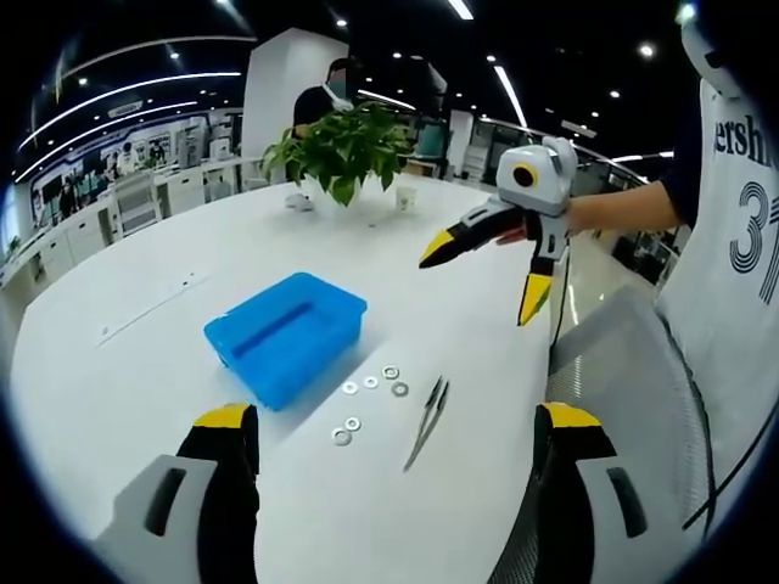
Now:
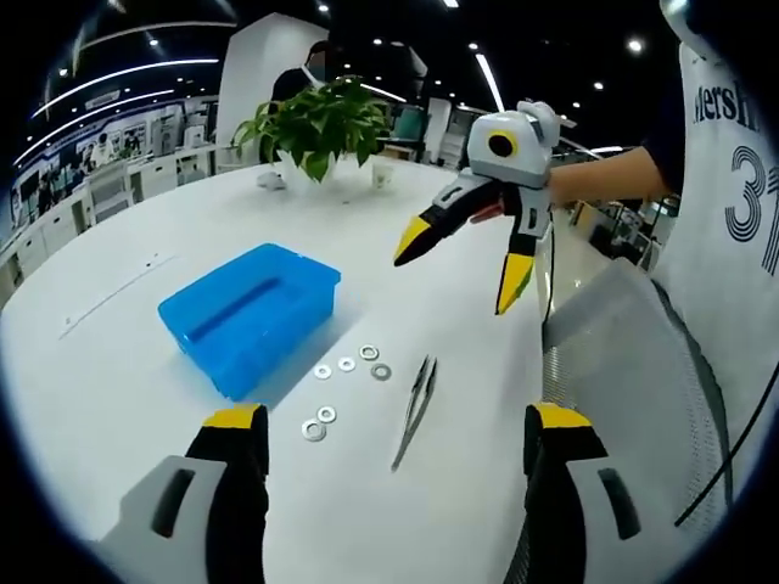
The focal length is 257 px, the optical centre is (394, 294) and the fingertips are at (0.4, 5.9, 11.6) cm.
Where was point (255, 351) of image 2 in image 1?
[291, 369]
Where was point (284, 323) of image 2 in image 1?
[318, 347]
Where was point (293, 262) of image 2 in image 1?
[324, 290]
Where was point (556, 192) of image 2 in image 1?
[573, 221]
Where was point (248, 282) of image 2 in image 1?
[284, 307]
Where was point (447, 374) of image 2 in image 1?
[458, 393]
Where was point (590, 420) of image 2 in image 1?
[600, 420]
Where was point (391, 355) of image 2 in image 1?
[409, 375]
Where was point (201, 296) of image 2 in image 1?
[242, 318]
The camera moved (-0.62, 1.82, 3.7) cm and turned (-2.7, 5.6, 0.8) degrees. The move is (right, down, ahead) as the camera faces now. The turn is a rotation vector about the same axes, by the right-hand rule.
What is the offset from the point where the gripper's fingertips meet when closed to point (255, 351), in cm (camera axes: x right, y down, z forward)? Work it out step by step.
Same point in image 1: (291, 369)
Lens distortion: too large to triangulate
Depth ≈ 17.7 cm
Right of the camera ≈ -10.9 cm
Down from the camera ≈ 4.4 cm
From the fingertips = (right, down, depth) − fingertips = (-10.9, 4.4, 17.7) − (0.4, 5.9, 11.6) = (-11.3, -1.5, 6.1) cm
If I closed now, would that point be between the fingertips? no
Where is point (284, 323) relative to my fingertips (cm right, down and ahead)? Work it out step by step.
Same point in image 1: (318, 347)
Lens distortion: too large to triangulate
Depth ≈ 20.3 cm
Right of the camera ≈ -9.4 cm
Down from the camera ≈ 2.4 cm
From the fingertips = (right, down, depth) − fingertips = (-9.4, 2.4, 20.3) − (0.4, 5.9, 11.6) = (-9.8, -3.5, 8.7) cm
If I closed now, would that point be between the fingertips? no
